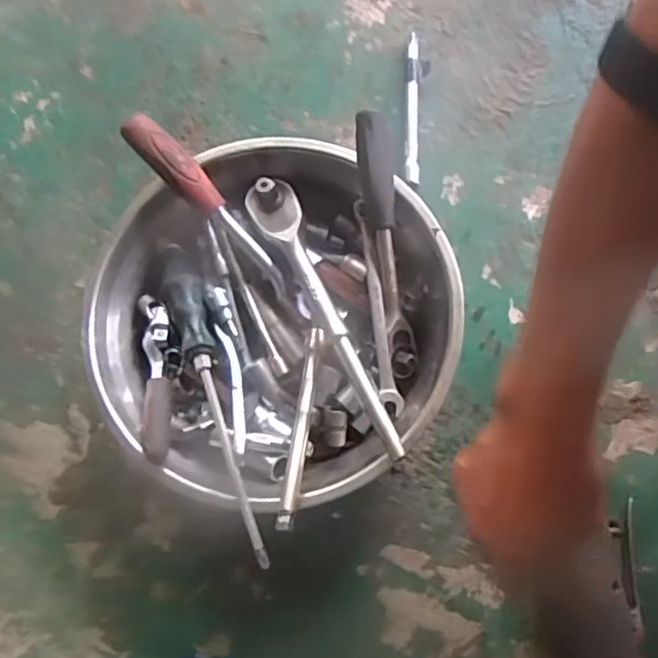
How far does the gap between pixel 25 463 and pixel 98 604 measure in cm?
12.9

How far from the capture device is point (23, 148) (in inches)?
24.47

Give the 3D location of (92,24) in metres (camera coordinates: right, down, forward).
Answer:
(-0.211, -0.275, 0.623)

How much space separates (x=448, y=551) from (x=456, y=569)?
0.01 m

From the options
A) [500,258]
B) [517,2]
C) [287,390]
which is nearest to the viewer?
[287,390]

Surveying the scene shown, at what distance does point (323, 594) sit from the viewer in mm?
496

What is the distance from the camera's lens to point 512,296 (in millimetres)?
540

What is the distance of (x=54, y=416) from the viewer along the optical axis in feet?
1.82

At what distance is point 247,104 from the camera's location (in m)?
0.60

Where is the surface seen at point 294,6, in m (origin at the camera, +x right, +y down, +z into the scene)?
(-0.031, -0.300, 0.631)

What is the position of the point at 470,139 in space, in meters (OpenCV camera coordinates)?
(0.127, -0.168, 0.584)

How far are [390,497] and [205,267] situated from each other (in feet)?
0.78

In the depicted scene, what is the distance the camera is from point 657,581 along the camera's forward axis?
0.47 metres

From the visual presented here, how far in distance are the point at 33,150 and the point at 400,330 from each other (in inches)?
14.97

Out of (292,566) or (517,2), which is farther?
(517,2)

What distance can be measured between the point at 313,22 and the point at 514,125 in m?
0.21

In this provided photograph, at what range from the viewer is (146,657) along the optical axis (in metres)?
0.50

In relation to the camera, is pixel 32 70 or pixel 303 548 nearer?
pixel 303 548

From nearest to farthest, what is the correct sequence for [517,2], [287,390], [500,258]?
[287,390], [500,258], [517,2]

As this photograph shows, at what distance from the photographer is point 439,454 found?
51.6cm

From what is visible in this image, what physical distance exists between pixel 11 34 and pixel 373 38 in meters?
0.33

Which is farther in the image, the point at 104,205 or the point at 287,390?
the point at 104,205

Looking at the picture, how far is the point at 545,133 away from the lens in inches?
22.66
